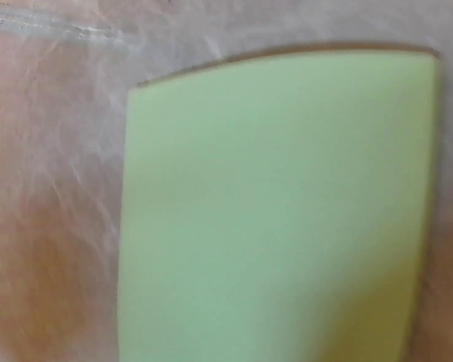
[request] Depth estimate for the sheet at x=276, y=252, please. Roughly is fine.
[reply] 10 centimetres.
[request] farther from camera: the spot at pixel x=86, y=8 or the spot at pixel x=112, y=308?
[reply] The spot at pixel x=86, y=8.
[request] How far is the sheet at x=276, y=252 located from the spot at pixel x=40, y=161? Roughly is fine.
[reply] 16 centimetres.
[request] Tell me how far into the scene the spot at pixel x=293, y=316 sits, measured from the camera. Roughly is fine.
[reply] 10 centimetres.
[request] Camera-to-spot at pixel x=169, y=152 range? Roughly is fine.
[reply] 13 centimetres.
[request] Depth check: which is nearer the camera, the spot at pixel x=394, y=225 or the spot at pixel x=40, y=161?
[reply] The spot at pixel x=394, y=225.
